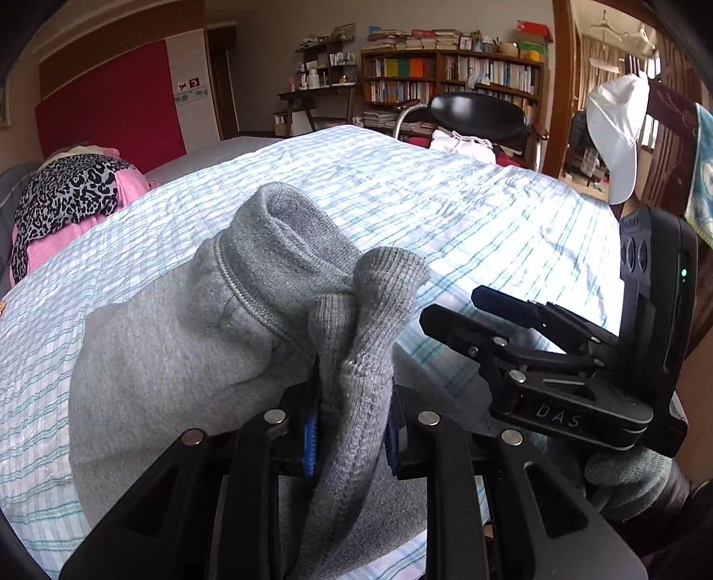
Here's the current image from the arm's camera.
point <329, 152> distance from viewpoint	63.2 cm
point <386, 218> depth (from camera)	36.4 cm
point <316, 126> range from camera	305.6 cm
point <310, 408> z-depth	8.2 cm
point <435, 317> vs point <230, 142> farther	point <230, 142>
